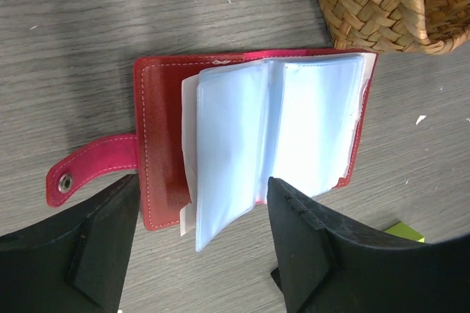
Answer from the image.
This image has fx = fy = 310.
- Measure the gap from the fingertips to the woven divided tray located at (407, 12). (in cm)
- 11.6 cm
